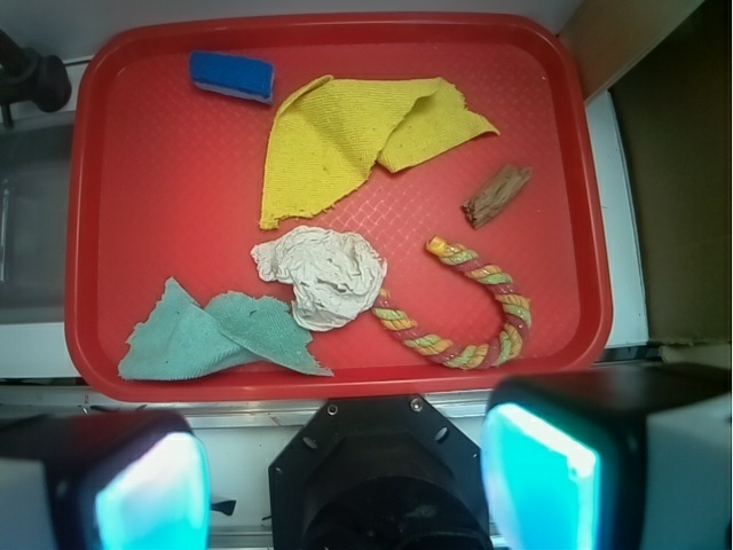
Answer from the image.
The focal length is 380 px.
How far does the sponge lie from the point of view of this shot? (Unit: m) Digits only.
0.293
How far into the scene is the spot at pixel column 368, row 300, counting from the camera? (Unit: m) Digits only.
0.264
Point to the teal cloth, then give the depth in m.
column 212, row 335, 0.260 m
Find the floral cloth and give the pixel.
No floral cloth visible
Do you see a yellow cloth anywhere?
Yes
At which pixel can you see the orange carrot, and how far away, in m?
Not in view
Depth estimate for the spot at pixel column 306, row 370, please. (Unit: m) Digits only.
0.270
